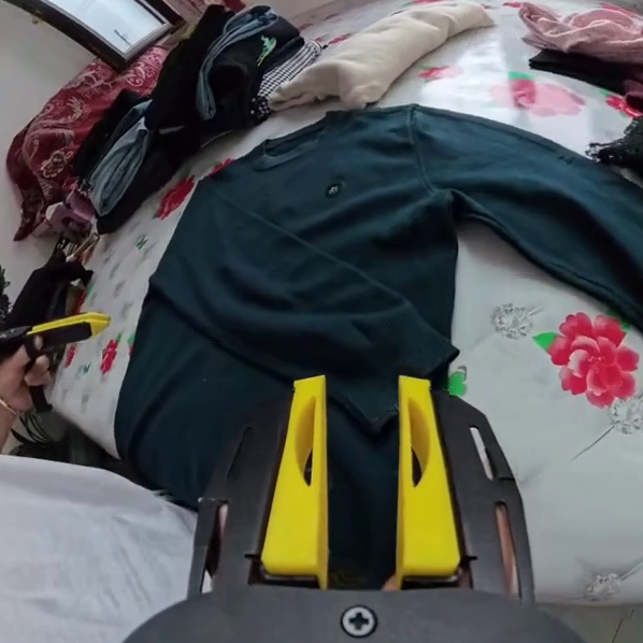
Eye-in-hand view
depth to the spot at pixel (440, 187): 33.2cm
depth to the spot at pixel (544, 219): 26.2cm
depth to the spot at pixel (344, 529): 23.4cm
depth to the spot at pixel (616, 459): 15.3cm
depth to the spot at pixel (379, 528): 21.7cm
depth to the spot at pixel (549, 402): 20.3cm
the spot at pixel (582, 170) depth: 26.7cm
